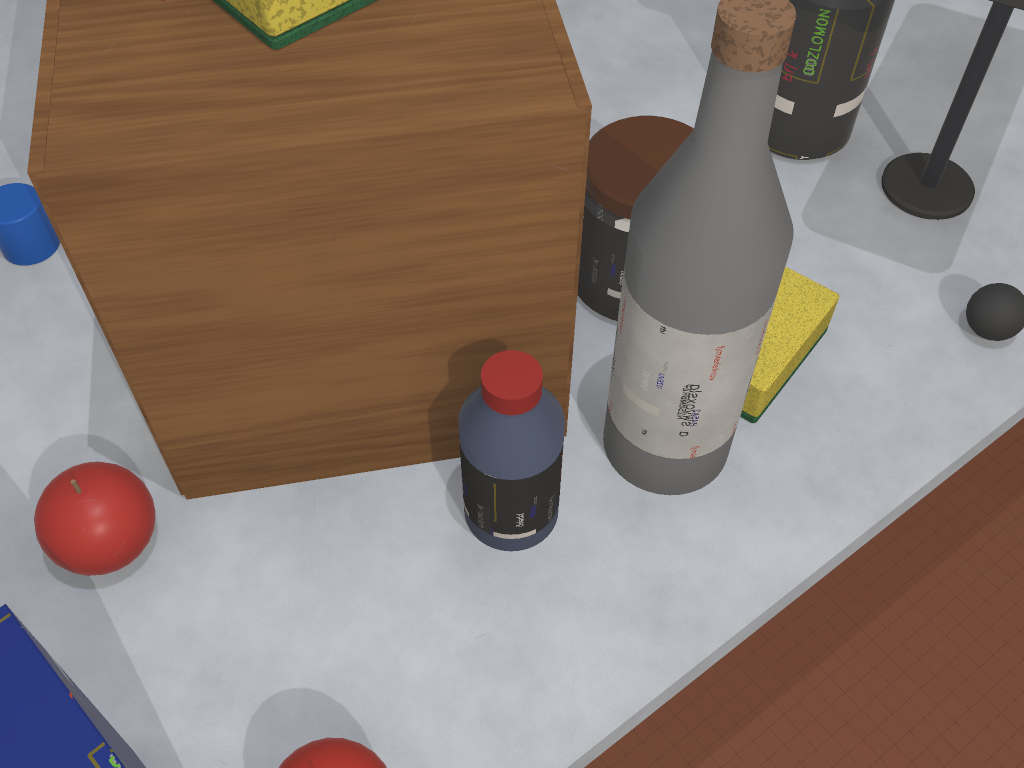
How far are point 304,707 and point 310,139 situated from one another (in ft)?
0.96

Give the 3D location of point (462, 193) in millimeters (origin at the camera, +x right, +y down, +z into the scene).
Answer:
(-22, -84, 482)

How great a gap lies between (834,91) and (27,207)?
21.64 inches

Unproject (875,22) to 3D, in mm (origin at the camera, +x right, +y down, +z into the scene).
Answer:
(238, -237, 713)

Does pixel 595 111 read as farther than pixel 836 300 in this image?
Yes

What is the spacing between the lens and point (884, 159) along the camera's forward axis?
809mm

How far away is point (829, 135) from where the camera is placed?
2.575 ft

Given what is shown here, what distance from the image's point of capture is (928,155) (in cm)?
80.0

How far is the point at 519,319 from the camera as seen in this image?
0.56 m

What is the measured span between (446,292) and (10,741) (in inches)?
10.59

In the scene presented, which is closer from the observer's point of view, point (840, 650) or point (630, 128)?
point (630, 128)

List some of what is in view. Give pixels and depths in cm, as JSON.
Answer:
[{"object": "ball", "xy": [996, 311], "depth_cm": 68.1}, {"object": "cylinder", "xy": [25, 226], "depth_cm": 71.9}]

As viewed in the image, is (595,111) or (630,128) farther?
(595,111)

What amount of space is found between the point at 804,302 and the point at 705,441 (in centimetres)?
13.9

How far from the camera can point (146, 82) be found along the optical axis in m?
0.47

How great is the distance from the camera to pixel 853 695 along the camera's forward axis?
3.892ft

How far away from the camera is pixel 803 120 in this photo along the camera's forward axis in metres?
0.77

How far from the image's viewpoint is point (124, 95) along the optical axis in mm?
463
